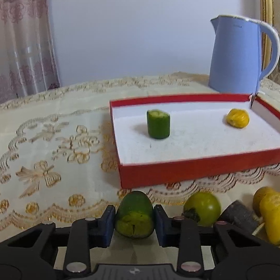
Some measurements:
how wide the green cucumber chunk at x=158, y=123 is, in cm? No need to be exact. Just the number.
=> 3
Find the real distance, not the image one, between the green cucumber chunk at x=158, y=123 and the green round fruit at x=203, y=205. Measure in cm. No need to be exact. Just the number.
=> 15
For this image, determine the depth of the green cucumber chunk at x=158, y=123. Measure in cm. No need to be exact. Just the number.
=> 27
